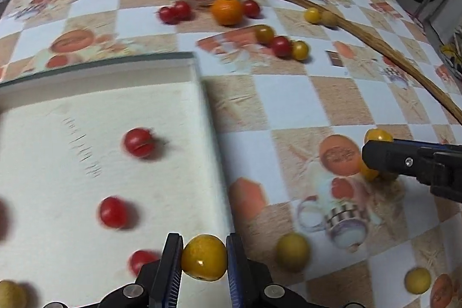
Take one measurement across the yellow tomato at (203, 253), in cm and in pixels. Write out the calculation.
True size ≈ 2.1 cm
Edge pixels: (203, 234), (203, 281)
Size in the image = 281 − 234 = 47 px
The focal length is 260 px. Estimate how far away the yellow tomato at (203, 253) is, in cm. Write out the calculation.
Depth = focal length × true size / size in the image = 260 × 2.1 / 47 = 11.6 cm
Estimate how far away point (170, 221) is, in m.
0.180
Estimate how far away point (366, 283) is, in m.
0.180
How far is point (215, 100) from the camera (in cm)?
22.5
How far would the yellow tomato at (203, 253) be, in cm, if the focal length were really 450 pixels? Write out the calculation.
Depth = focal length × true size / size in the image = 450 × 2.1 / 47 = 20.1 cm
